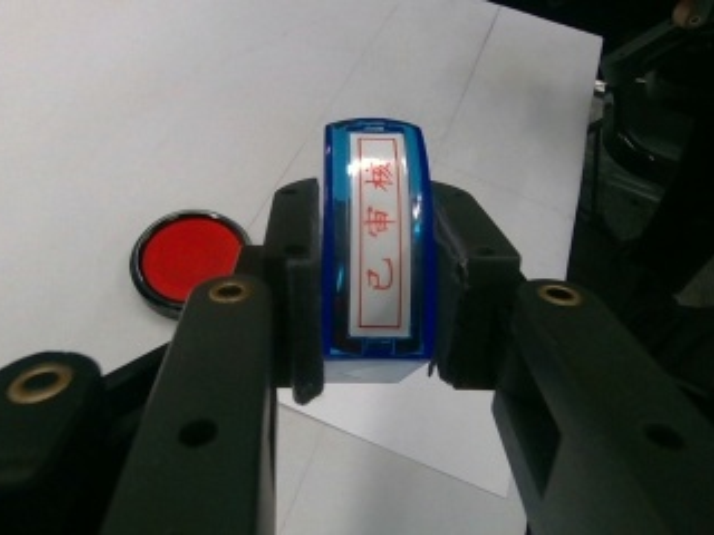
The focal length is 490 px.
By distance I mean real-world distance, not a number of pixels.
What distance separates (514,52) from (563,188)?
166mm

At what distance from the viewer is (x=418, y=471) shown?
0.242 metres

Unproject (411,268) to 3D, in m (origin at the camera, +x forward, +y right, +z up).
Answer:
(0.096, 0.011, 0.000)

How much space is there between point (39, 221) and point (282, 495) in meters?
0.213

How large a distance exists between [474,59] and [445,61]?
29mm

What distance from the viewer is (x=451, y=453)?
25.0 centimetres

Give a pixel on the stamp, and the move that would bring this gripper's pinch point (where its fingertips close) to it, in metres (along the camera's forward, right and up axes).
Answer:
(380, 253), offset (-0.012, 0.005, -0.002)

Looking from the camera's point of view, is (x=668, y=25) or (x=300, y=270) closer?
(x=300, y=270)

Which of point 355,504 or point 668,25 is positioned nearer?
point 355,504

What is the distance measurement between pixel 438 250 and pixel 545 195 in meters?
0.296

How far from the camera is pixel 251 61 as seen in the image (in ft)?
1.278

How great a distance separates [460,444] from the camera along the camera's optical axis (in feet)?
0.829

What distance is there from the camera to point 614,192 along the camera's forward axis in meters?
1.237

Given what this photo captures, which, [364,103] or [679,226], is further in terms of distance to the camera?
[679,226]

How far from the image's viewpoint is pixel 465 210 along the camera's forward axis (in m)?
0.104

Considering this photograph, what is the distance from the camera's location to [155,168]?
1.034 feet

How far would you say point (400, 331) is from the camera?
0.312ft

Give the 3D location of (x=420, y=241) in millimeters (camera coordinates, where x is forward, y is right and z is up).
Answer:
(96, 12, 5)
